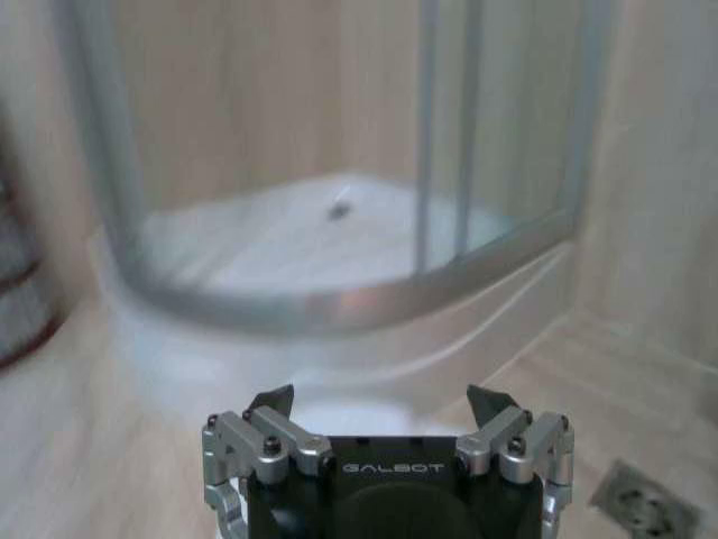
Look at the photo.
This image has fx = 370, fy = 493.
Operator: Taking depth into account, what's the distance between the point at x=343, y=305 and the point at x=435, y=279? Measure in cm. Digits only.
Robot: 13.2
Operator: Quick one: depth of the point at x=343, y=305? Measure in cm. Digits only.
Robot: 48.1
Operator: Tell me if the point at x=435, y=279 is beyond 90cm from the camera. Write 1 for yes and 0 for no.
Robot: 0
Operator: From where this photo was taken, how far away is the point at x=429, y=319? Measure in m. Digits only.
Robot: 0.507
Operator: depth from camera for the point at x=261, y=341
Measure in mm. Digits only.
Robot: 491
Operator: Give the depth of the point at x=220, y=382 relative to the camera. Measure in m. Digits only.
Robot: 0.514
